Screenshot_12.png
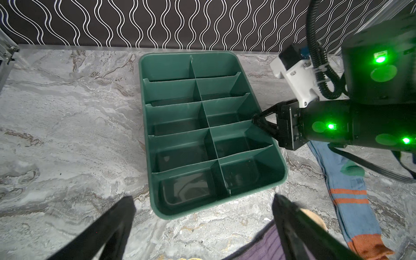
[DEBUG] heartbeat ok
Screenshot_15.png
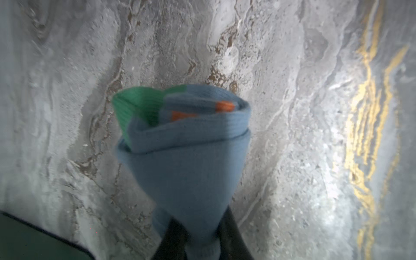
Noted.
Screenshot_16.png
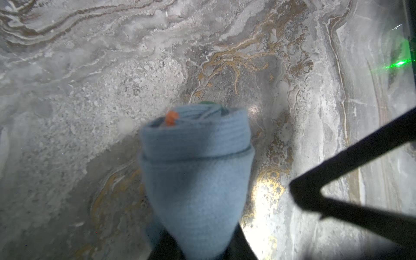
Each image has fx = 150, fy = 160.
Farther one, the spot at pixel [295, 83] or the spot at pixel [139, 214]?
That's the spot at pixel [295, 83].
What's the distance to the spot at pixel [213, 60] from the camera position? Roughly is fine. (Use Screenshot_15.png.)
98 mm from the camera.
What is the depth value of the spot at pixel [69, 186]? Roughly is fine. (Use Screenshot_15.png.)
Roughly 180 mm from the viewpoint.
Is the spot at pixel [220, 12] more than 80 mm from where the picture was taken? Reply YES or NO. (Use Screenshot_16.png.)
YES
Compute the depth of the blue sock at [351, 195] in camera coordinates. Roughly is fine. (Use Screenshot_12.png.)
Looks like 345 mm.
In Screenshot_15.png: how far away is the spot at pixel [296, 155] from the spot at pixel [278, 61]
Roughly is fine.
Best guess: 53 mm.
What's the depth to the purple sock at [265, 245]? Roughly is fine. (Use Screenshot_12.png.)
That's 266 mm.
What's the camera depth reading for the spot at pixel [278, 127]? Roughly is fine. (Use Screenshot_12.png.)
It's roughly 229 mm from the lens.
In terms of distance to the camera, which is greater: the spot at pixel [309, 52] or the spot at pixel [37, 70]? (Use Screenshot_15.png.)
It's the spot at pixel [37, 70].
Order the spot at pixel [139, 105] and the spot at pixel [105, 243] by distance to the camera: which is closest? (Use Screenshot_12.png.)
The nearer one is the spot at pixel [105, 243].
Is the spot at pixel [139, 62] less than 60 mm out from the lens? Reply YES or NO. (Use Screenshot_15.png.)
NO
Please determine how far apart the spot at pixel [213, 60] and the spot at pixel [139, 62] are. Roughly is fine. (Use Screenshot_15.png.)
~64 mm
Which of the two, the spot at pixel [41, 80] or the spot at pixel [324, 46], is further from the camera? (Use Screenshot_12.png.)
The spot at pixel [324, 46] is deeper.
